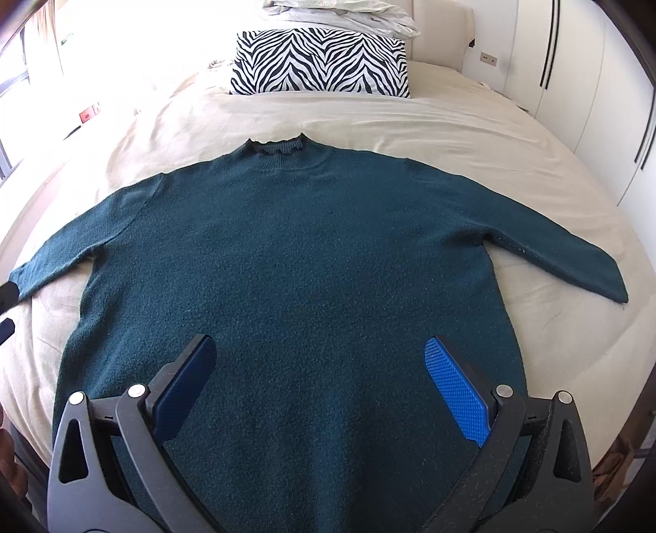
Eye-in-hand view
distance from the bed near column 492, row 135 to the surface at column 394, row 420 - 0.669m
measured depth of the surface at column 184, row 280 - 0.234m
the surface at column 116, row 326 to the sweater near column 295, row 245 straight line - 0.219m
